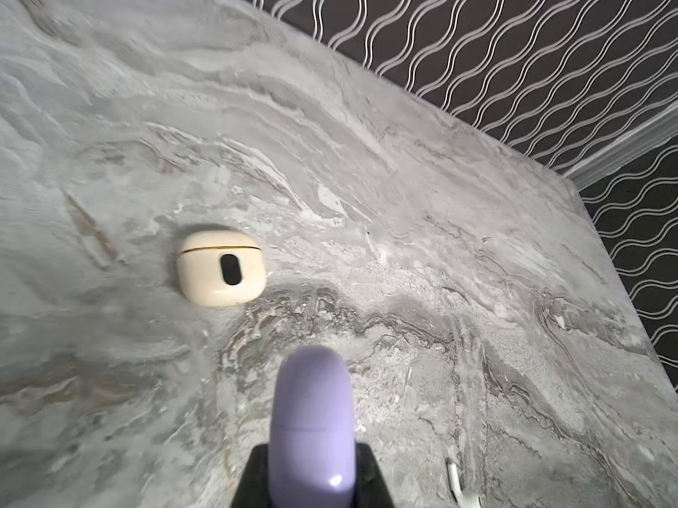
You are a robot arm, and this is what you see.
Want the cream case at pixel 219,260 closer to the image centre? Push it from which side, right or left?
Left
To tow the cream case at pixel 219,260 further from the centre of the photo, which side of it should the rope be tied to, right or left?
Left
